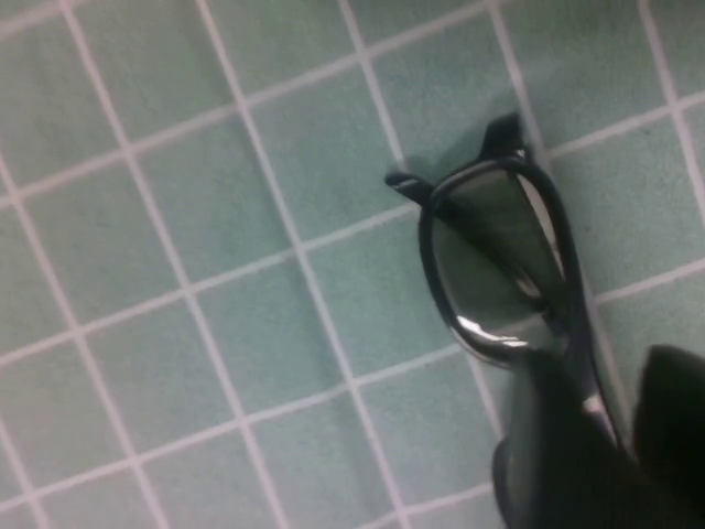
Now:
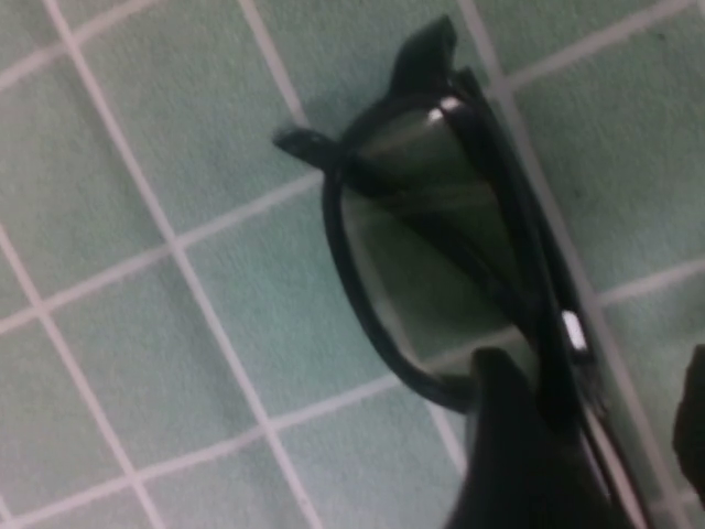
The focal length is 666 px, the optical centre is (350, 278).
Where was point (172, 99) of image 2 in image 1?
[311, 146]
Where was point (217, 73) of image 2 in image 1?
[346, 130]
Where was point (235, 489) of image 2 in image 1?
[325, 430]
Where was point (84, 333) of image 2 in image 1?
[221, 310]
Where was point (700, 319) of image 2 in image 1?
[659, 317]
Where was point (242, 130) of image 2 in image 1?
[360, 171]
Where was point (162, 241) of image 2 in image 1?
[290, 246]
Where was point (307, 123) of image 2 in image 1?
[407, 170]
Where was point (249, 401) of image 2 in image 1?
[343, 365]
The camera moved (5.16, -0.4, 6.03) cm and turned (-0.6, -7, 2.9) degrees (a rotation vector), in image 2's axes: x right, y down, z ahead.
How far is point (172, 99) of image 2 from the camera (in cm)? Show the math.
In image 1: (311, 146)
Lens distortion: small
Corrected for the turn = (311, 146) rotated by (0.6, 7, -2.9) degrees = (386, 139)
Disparity in x = 386 - 172 = 214 px
Pixels from centre = 386 - 350 = 36 px
Depth = (focal length * move right - pixels from centre * move ahead) / disparity = (666 * 5.16 - 36 * 6.03) / 214 = (3436.56 - 217.08) / 214 = 3219.48 / 214 = 15.0 cm
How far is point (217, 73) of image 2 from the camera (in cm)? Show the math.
In image 1: (346, 130)
Lens distortion: small
Corrected for the turn = (346, 130) rotated by (0.6, 7, -2.9) degrees = (420, 120)
Disparity in x = 420 - 217 = 203 px
Pixels from centre = 420 - 350 = 70 px
Depth = (focal length * move right - pixels from centre * move ahead) / disparity = (666 * 5.16 - 70 * 6.03) / 203 = (3436.56 - 422.1) / 203 = 3014.46 / 203 = 14.8 cm
